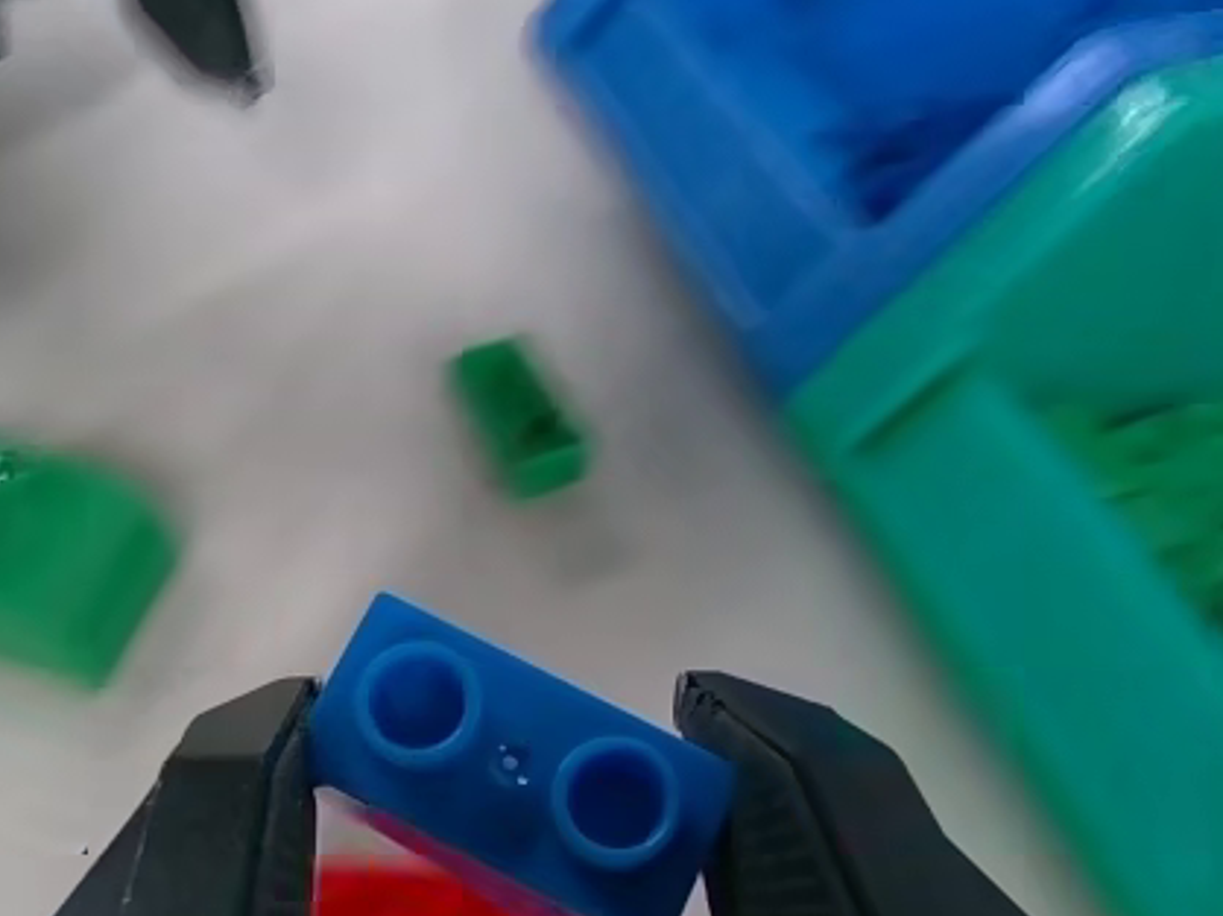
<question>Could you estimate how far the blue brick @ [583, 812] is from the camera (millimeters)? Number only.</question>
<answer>89</answer>
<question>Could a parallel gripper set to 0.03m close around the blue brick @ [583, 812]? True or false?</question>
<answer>True</answer>
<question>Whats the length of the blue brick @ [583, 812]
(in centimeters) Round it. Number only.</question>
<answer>3</answer>
